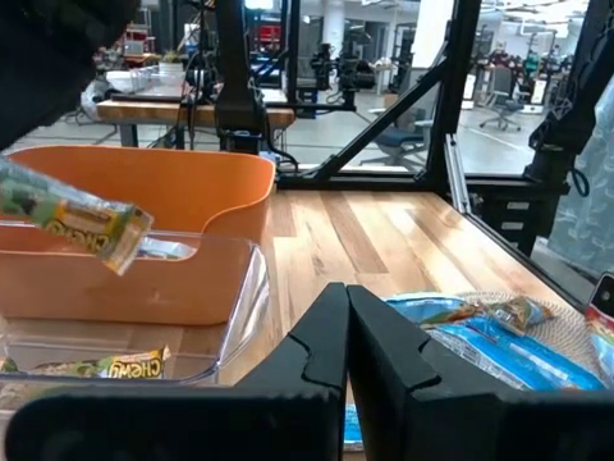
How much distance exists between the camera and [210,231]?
0.343 metres

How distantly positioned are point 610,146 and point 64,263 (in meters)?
1.917

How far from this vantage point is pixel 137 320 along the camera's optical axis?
1.251ft

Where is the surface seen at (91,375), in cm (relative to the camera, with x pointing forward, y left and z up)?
(29.9, 15.6, -10.5)

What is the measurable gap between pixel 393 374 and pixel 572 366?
1.002 ft

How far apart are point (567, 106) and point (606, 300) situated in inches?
17.08

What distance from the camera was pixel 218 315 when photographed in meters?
0.382

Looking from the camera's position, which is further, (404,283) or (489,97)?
(489,97)

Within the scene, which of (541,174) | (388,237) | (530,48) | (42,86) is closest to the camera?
(42,86)

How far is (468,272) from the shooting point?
0.492 meters

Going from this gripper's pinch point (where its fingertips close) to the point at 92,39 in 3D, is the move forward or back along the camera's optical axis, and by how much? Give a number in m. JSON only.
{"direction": "forward", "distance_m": 0.112}

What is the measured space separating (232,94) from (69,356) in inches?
18.19

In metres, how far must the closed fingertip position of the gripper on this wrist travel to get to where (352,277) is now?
0.364

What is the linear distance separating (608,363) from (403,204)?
1.431 ft

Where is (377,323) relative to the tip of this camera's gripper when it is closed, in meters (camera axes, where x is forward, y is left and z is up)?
(-0.030, -0.002, 0.002)

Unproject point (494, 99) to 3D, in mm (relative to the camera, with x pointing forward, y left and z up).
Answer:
(3928, -1795, 1255)

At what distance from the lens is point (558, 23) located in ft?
11.871

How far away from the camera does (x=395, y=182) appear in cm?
77.0

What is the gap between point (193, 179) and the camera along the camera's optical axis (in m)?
0.508

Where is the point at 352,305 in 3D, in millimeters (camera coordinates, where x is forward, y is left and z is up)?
(89, -10, -16)

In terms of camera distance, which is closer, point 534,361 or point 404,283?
point 534,361

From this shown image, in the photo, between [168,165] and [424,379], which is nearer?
[424,379]

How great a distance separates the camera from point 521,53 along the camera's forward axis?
12.600 ft

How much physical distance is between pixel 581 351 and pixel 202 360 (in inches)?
12.58

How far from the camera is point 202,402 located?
0.034 meters

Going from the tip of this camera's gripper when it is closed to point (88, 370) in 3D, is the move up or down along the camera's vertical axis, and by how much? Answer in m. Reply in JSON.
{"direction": "down", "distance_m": 0.083}

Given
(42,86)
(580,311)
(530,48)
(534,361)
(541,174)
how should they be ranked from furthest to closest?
(530,48) → (541,174) → (580,311) → (534,361) → (42,86)
